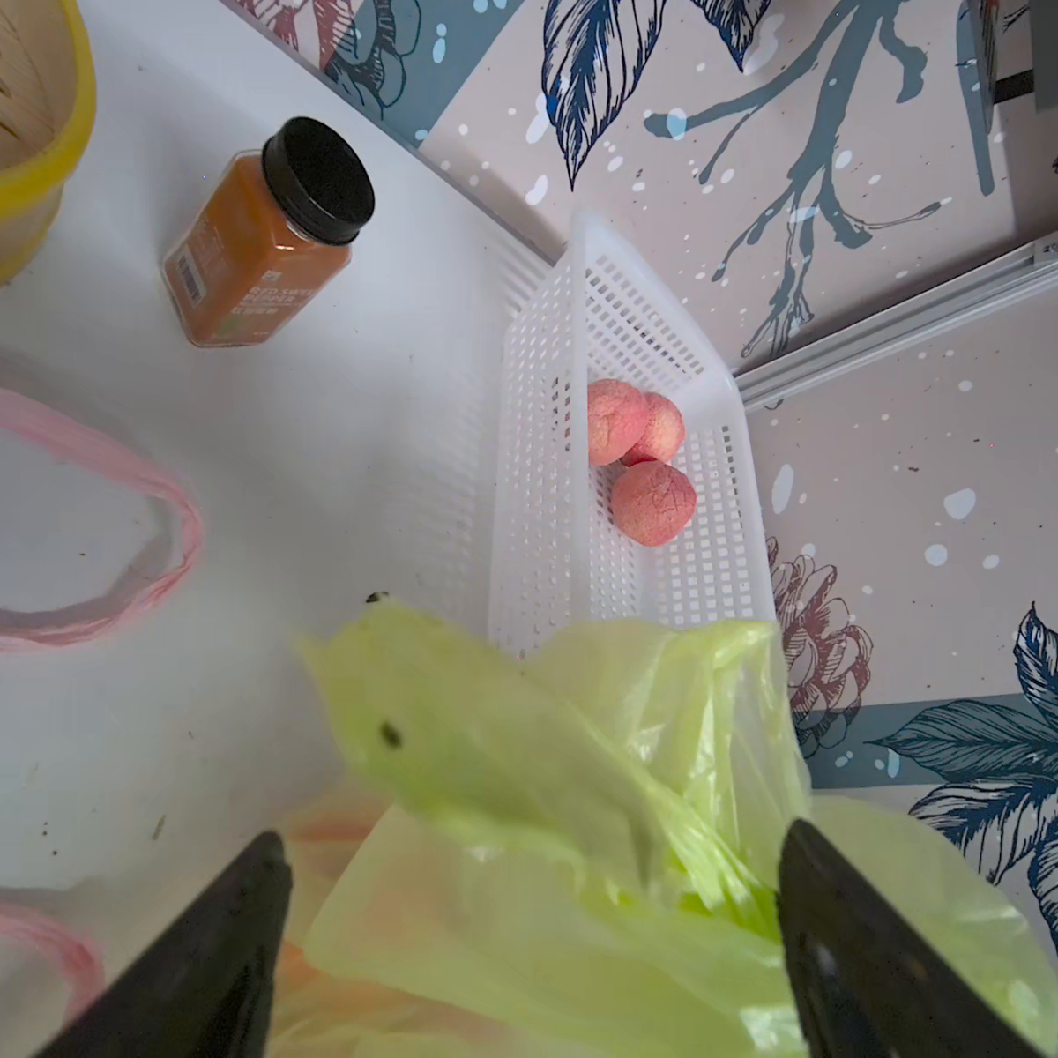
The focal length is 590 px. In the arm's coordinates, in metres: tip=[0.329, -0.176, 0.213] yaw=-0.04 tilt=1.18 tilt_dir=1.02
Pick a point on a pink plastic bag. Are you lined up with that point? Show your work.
Pink plastic bag: at (26, 923)
Spot straight below the gripper: (100, 848)
Gap right in the image ≈ -0.016 m
Gap up in the image ≈ -0.020 m
Image right, in the arm's axes = (cos(yaw), sin(yaw)) = (cos(-0.04), sin(-0.04)) = (0.999, -0.040)
Image up, in the arm's axes = (-sin(yaw), cos(yaw)) = (0.040, 0.999)
Move = gap right * image right + gap up * image up = -0.016 * (0.999, -0.040) + (-0.020) * (0.040, 0.999) = (-0.017, -0.019) m
Goal = tip + move = (0.329, -0.176) + (-0.017, -0.019) = (0.312, -0.195) m
Distance to move = sqrt((-0.017)^2 + (-0.019)^2) = 0.025 m
Lined up (within 0.02 m)? 0.025 >= 0.02, so no
